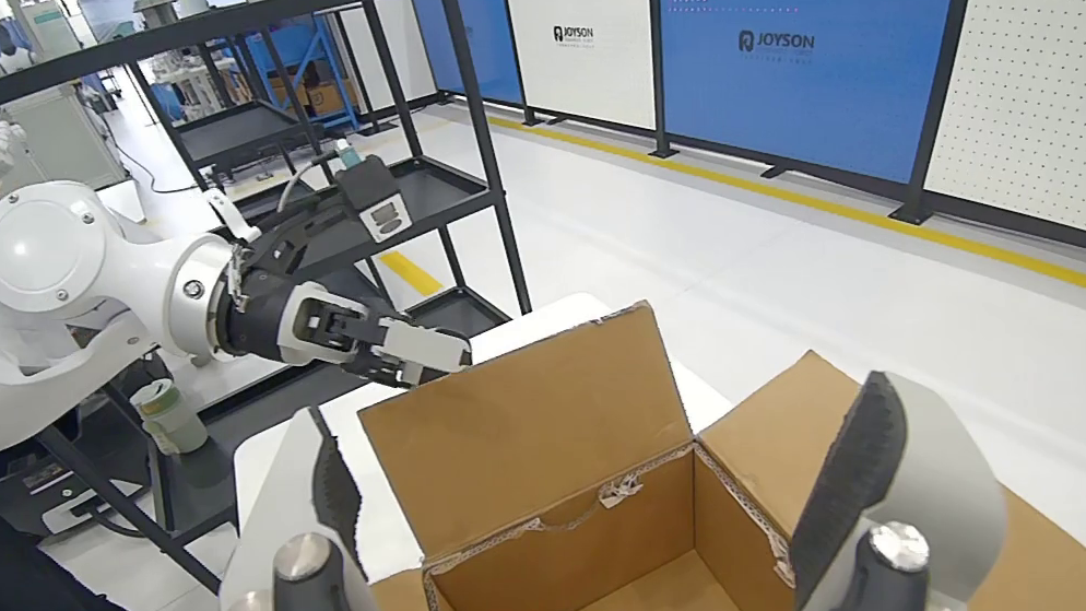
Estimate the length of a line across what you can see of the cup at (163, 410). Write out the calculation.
True size ≈ 13.9 cm
Opposite edges: (145, 385), (193, 452)
Size in the image = √((193 − 145)² + (452 − 385)²) = 82 px
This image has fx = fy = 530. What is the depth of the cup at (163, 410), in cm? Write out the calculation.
Depth = focal length × true size ÷ size in the image = 530 × 13.9 ÷ 82 = 89.8 cm
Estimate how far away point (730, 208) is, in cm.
241.6
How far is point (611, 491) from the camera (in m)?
0.431
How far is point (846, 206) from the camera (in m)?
2.294
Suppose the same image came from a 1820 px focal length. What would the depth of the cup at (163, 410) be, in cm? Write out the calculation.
Depth = focal length × true size ÷ size in the image = 1820 × 13.9 ÷ 82 = 308.5 cm
